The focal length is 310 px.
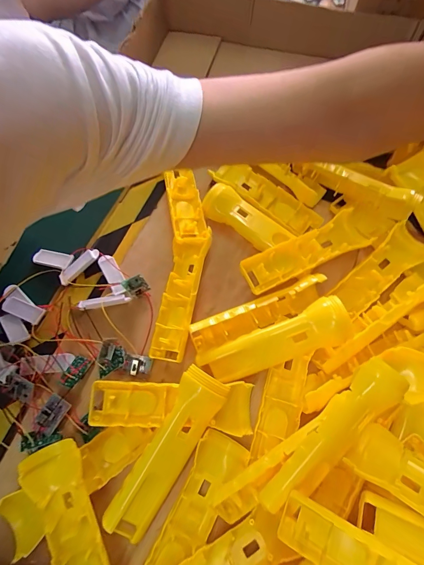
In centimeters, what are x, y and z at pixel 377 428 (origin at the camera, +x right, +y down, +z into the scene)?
(15.4, 13.6, 28.7)

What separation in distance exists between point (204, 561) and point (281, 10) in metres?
0.725

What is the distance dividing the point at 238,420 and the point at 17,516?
0.748 ft

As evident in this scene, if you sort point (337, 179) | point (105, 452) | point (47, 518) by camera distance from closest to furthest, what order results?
point (47, 518), point (105, 452), point (337, 179)

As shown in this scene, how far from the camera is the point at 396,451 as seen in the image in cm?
27.4

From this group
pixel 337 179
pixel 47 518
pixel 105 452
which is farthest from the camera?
pixel 337 179

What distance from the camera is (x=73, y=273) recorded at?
0.382 metres

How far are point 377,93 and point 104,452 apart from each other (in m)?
0.395

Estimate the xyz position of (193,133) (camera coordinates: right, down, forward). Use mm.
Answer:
(-13, -107, 222)

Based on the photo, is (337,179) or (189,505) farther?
(337,179)

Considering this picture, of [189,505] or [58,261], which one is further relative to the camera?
[58,261]

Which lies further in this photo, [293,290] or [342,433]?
[293,290]

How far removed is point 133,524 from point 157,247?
11.67 inches

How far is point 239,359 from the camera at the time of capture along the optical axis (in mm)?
325

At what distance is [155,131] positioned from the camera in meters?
0.214

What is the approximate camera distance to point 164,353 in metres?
0.353

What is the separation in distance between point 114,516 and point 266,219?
350 millimetres

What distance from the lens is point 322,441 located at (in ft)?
0.900

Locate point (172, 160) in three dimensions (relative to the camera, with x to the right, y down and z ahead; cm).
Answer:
(-3.0, -9.2, 23.4)

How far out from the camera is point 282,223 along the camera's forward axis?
0.401 meters

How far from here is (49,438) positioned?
1.017 ft

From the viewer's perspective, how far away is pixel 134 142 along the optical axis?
215 mm

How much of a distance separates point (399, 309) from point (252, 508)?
244mm
